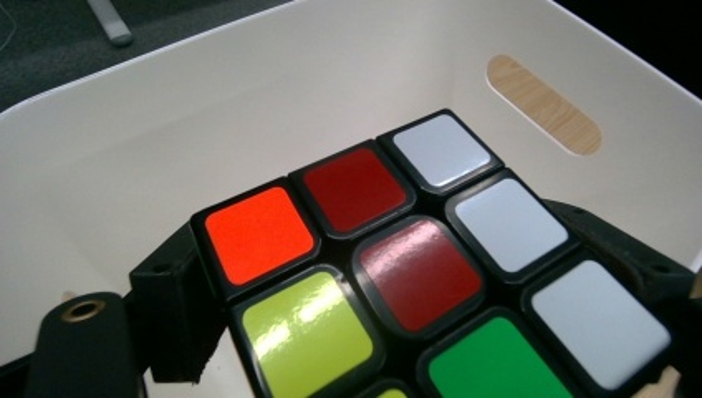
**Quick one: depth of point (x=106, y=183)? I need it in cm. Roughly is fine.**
Approximately 16 centimeters.

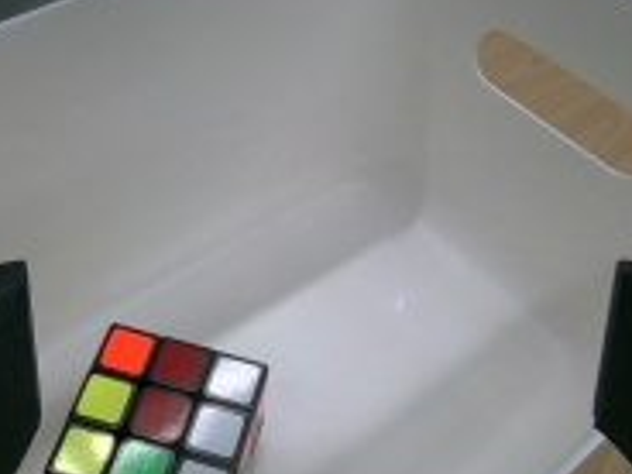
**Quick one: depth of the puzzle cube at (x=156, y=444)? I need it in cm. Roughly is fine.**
Approximately 22 centimeters.

